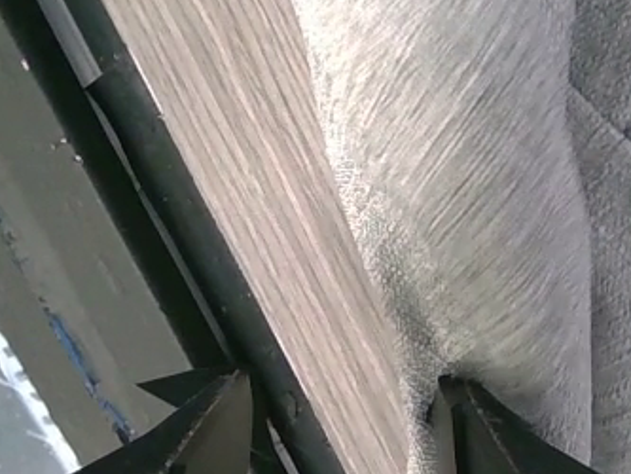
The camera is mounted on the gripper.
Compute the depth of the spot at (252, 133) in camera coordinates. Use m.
0.172
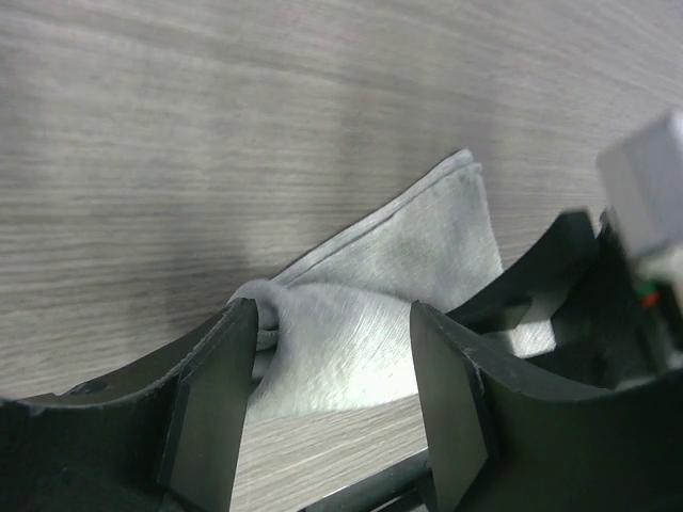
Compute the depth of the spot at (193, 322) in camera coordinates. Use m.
0.177
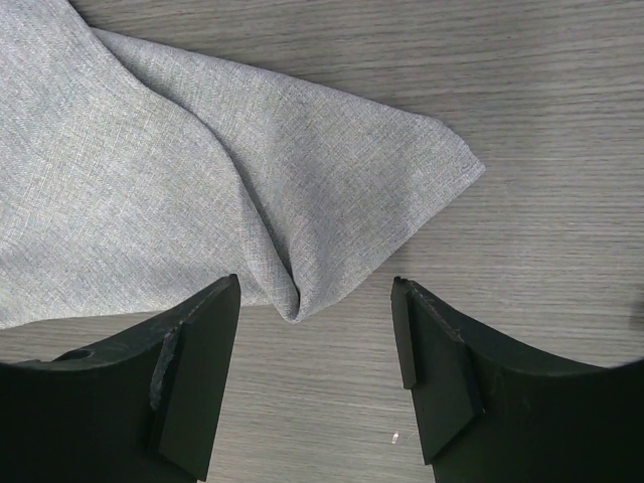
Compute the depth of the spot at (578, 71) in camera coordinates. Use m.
0.172
